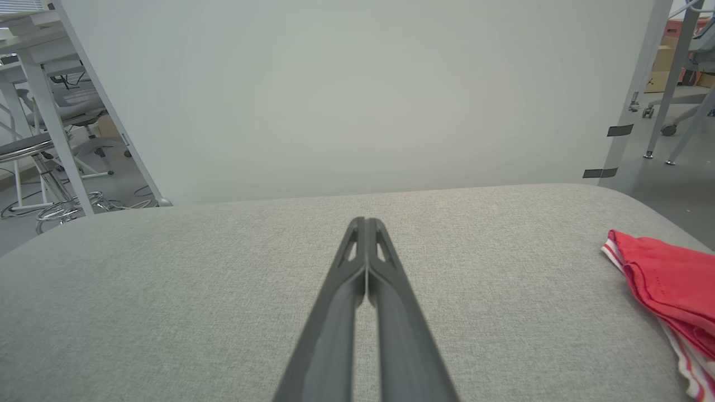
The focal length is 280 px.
Input: Compared with the point at (320, 214), is the tabletop seen at (167, 290) farther from the camera?
Output: No.
Input: Compared with the point at (303, 146), is the point at (397, 210) farther from the camera?
Output: No.
Input: Compared with the point at (635, 236), is the point at (118, 118) farther from the camera?
Output: Yes.
